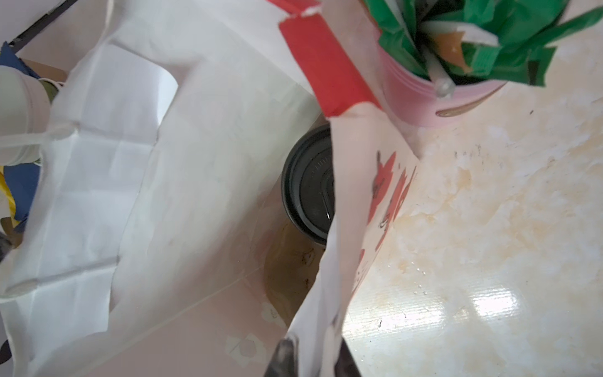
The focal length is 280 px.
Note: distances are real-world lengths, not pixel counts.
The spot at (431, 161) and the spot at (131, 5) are 28.8 cm apart.
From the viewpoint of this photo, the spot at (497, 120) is 28.1 cm away.
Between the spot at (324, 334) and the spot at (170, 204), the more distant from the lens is the spot at (170, 204).
